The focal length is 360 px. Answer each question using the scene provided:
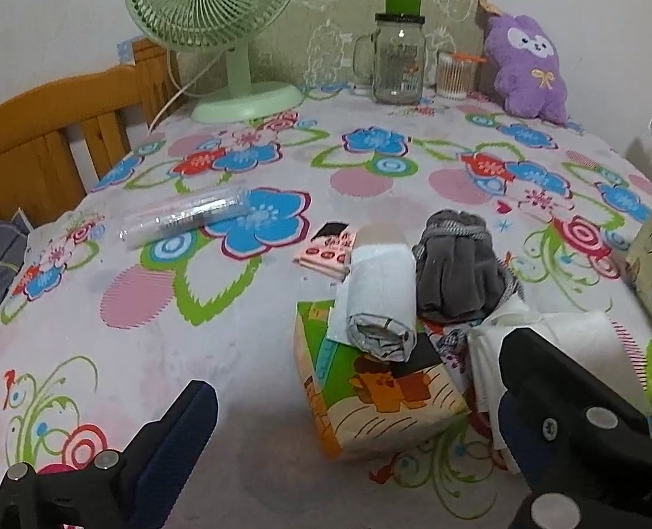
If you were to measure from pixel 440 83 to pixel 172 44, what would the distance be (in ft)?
1.387

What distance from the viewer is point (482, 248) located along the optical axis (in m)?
0.175

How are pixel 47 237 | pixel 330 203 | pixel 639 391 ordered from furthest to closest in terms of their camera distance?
pixel 47 237 > pixel 330 203 > pixel 639 391

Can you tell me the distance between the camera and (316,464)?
5.17 inches

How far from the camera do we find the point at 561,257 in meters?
0.221

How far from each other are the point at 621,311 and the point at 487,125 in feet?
1.101

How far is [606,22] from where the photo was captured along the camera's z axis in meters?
0.446

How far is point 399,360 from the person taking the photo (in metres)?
0.135

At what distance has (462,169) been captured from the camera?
323 millimetres

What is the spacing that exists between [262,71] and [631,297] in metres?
0.637

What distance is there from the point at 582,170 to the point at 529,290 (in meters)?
0.254

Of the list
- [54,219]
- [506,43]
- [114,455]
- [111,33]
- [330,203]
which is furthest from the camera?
[54,219]

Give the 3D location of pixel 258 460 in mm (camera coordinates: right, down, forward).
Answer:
(-30, 81, 134)

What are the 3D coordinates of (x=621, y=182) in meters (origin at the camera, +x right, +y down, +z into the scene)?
(0.352, -0.106, 0.320)

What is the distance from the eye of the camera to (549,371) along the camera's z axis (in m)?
0.074

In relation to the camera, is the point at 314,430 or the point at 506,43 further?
the point at 506,43

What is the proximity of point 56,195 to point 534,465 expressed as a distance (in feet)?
3.127

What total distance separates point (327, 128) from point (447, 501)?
0.397 metres

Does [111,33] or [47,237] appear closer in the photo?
[47,237]

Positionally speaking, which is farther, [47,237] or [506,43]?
[506,43]

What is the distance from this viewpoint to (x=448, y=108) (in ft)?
1.600

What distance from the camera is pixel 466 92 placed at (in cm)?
53.3

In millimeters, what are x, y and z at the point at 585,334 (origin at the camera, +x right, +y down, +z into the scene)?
(122, 32, 137)
